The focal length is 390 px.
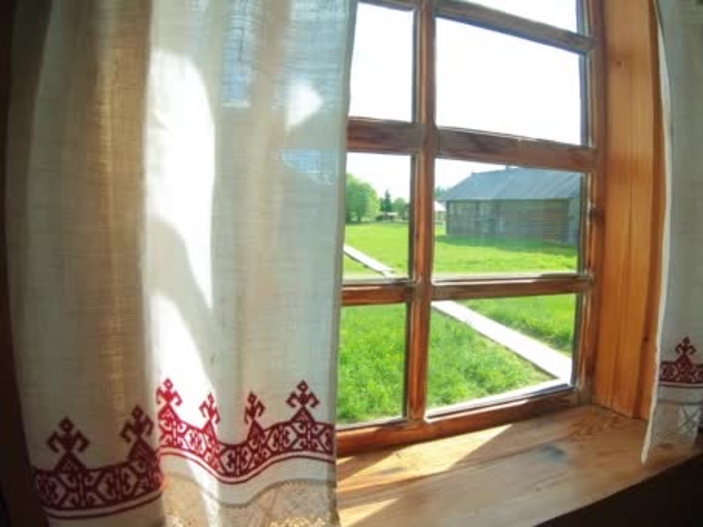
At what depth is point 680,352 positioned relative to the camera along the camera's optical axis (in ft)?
2.08

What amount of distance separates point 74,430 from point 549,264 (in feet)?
2.83

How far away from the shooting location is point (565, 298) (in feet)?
2.87

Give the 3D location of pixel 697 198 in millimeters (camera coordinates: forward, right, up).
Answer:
(633, 600, 114)

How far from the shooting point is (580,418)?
2.78 ft

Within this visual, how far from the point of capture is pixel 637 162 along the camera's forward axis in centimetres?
79

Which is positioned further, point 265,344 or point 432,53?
point 432,53

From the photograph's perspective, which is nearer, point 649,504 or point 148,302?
point 148,302

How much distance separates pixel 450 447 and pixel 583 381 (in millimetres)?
390

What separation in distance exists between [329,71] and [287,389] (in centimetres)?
32

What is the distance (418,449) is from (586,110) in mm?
828

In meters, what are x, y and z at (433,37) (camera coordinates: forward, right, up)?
(0.73, 0.16, 0.43)

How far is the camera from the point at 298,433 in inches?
15.9

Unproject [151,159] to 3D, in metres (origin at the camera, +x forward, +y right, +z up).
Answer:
(0.40, -0.19, 0.10)

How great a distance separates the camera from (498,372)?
2.79 ft

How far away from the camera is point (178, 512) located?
1.42ft

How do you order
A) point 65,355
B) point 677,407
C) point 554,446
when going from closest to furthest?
point 65,355, point 677,407, point 554,446

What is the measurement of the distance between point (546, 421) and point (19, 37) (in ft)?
3.37

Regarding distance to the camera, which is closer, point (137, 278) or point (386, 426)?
point (137, 278)

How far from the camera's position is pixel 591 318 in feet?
2.84

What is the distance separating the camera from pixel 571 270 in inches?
34.3

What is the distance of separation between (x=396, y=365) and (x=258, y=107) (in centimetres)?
53

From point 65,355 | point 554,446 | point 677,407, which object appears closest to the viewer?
point 65,355
